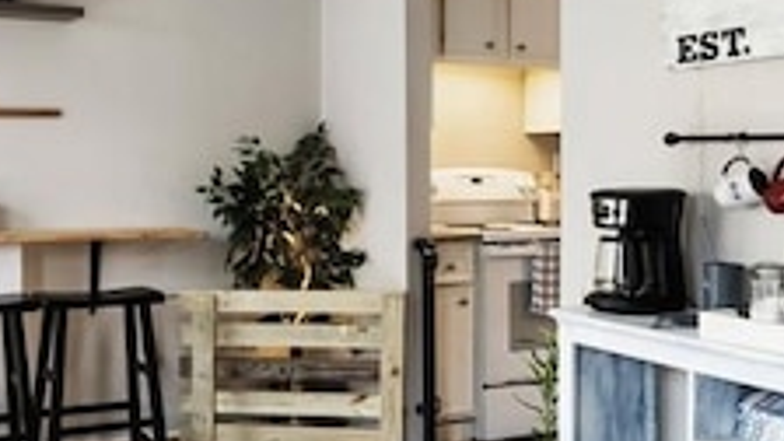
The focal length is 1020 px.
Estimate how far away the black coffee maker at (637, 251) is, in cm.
270.5
